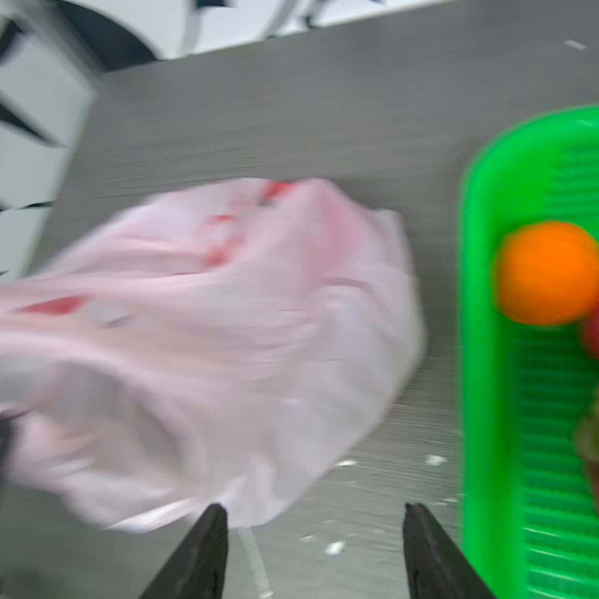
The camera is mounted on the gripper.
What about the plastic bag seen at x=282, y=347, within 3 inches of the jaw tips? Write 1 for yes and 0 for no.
0

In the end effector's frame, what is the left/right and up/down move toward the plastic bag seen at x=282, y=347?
1.1 inches left, then 1.1 inches down

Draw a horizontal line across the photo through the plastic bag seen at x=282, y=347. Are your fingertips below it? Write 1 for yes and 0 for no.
1

